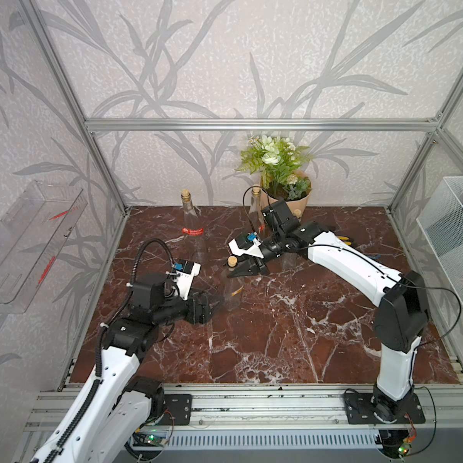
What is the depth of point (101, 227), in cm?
111.7
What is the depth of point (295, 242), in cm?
62.7
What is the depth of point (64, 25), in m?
0.755
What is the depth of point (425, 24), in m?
0.765
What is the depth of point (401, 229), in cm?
121.3
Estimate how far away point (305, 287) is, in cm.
99.0
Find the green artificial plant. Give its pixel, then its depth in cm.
(279, 161), 96.0 cm
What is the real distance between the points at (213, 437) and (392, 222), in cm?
101.8
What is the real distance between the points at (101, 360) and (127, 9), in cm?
83.9
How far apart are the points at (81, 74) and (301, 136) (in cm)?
72.7
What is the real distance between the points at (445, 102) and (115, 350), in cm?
115.1
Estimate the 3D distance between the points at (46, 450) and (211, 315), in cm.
35.6
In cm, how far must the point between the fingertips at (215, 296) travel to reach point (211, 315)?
8.0
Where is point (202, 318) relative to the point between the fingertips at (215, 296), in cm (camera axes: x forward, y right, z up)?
-9.0, -2.2, -3.1
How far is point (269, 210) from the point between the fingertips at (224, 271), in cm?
19.6
